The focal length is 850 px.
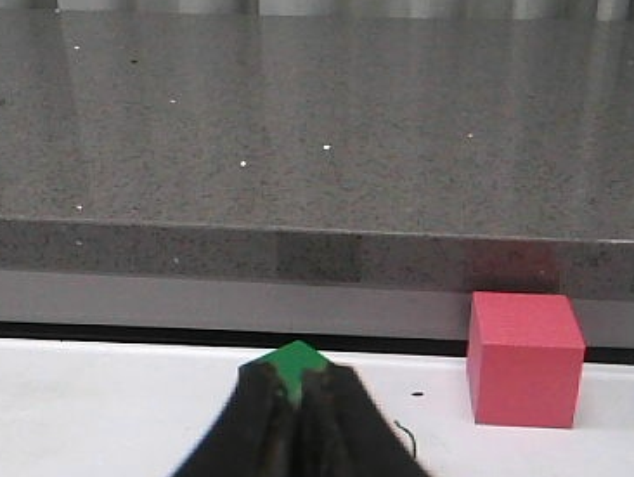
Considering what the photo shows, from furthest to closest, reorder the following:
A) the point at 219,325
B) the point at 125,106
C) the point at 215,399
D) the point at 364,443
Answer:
the point at 125,106, the point at 219,325, the point at 215,399, the point at 364,443

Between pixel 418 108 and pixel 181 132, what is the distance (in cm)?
21.9

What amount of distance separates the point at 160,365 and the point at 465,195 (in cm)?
24.5

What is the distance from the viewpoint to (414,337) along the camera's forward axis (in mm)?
594

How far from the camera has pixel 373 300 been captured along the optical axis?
1.911ft

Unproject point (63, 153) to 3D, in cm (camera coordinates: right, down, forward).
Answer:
(-20.3, -6.8, 67.7)

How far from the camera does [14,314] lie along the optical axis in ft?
2.01

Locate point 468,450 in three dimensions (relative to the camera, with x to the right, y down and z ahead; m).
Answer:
(0.090, 0.126, 0.509)

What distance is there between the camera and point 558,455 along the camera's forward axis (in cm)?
50.6

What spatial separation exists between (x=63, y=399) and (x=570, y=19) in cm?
86.7

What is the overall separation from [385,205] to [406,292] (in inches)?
2.47

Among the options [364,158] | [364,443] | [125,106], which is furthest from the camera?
[125,106]

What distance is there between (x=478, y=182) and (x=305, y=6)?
59.5 centimetres

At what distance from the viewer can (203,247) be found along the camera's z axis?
1.876 ft

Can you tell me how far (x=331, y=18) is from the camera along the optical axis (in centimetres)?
112.4

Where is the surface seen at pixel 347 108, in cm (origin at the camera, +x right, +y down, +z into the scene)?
(2.8, -12.0, 78.1)

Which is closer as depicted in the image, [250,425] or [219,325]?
[250,425]

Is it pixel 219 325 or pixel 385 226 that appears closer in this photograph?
pixel 385 226

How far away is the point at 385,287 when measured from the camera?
1.886 feet

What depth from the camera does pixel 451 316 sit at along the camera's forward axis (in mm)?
582

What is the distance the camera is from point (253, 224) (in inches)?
22.24

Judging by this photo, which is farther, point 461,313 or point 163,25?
point 163,25

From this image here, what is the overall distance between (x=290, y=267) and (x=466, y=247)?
118mm
